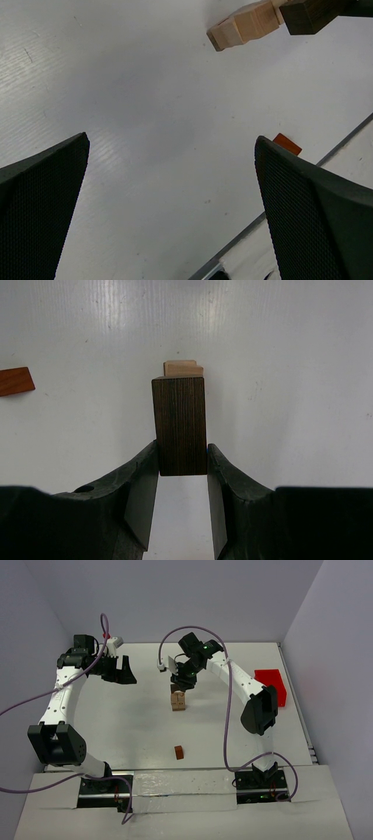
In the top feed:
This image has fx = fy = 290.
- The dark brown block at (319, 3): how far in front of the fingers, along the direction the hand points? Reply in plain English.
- About 13.5 centimeters, forward only.
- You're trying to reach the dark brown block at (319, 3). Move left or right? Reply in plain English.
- That's right.
